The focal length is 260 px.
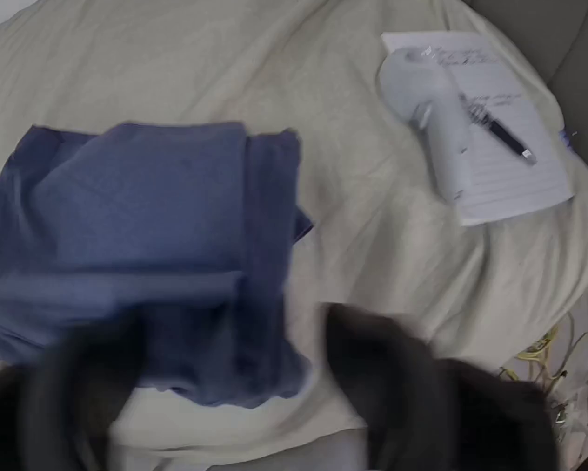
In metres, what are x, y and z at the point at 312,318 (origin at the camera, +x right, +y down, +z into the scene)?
(0.012, 0.047, 0.147)

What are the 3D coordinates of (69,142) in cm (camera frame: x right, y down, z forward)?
(-13.8, -5.3, 11.5)

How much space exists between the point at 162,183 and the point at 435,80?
0.656 ft

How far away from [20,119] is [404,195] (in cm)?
39.9

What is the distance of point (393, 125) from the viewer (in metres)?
0.19

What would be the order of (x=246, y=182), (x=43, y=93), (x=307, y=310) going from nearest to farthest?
(x=246, y=182) → (x=307, y=310) → (x=43, y=93)

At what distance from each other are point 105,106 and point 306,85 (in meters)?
0.18

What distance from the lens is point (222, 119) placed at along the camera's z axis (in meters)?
0.18

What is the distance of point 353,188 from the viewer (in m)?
0.17

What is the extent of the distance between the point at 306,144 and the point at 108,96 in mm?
193

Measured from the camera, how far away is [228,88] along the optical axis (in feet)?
0.60

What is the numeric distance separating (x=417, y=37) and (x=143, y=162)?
302 mm

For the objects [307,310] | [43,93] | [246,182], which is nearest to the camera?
[246,182]

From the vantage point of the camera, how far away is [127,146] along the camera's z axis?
4.32 inches

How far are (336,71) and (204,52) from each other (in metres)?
0.13

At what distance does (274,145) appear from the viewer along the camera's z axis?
12.4 centimetres

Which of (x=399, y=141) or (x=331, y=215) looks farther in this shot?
(x=399, y=141)

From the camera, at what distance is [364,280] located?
6.06 inches

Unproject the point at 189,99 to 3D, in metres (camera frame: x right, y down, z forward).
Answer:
(-0.083, -0.110, 0.183)

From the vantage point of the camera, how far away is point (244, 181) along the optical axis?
0.377 feet

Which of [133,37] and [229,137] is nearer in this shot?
[229,137]

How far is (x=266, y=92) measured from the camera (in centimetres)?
18.8

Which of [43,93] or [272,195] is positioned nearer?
[272,195]
